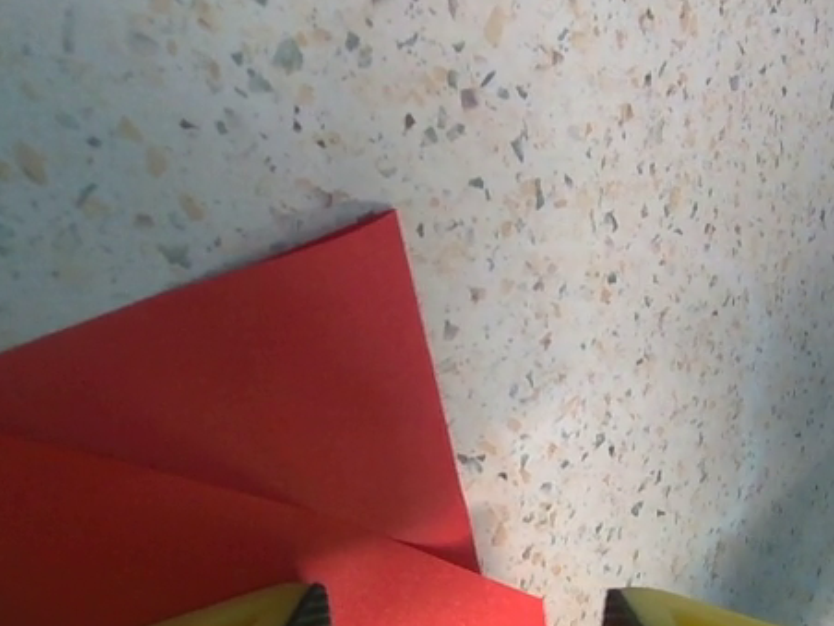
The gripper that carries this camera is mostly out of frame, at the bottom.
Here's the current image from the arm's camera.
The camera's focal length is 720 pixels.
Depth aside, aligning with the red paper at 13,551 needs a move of 43 millimeters to the left and 26 millimeters up.
